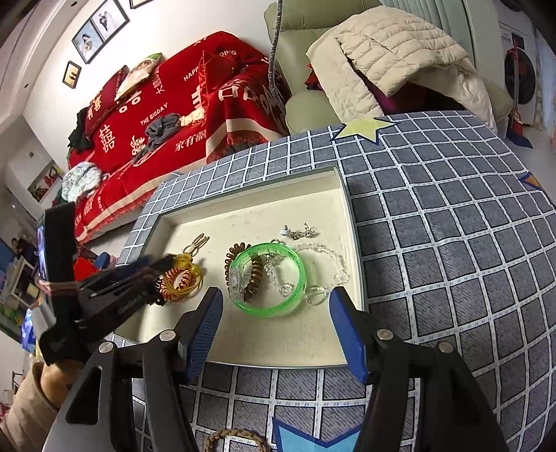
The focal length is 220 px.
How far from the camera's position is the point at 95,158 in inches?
63.77

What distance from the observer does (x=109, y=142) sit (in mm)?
1516

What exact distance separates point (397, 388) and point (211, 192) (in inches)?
15.13

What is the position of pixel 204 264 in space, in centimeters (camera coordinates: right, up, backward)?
(-9.3, -4.8, -26.9)

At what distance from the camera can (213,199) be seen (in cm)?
30.6

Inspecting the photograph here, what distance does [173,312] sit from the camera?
9.26 inches

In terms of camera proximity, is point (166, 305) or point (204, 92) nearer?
point (166, 305)

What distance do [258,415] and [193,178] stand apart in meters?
0.44

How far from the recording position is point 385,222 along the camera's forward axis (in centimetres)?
21.6

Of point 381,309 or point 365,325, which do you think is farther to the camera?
point 381,309

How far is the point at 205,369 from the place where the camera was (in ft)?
0.59

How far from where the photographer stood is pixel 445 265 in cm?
16.2

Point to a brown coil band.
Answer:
[254,267]

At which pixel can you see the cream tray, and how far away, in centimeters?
(245, 213), 30.3 centimeters

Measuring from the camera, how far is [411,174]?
0.24 meters

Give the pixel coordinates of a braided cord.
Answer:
[234,441]

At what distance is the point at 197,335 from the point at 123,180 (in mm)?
1533

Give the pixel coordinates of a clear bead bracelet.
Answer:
(328,260)

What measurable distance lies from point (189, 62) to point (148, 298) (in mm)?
1634

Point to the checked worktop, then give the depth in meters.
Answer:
(444, 242), 0.174 meters

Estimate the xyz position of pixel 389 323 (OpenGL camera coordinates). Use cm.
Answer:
(9.2, -7.9, -15.3)

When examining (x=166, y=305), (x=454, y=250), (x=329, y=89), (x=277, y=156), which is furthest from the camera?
(x=329, y=89)
